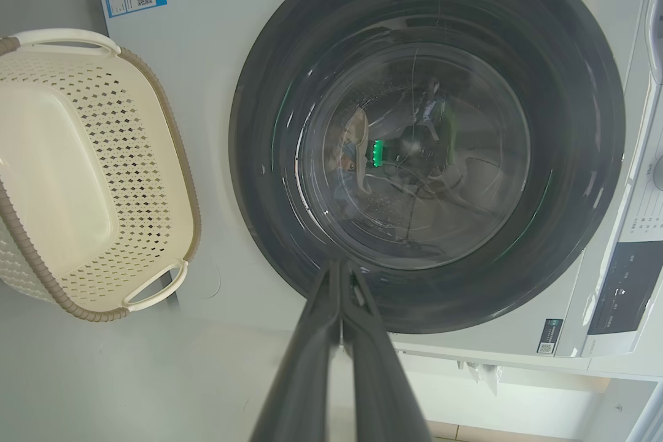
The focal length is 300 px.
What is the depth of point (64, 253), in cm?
36.6
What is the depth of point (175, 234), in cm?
41.2
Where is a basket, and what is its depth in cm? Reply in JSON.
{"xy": [67, 191], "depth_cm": 36.5}
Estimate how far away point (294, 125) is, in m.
0.36
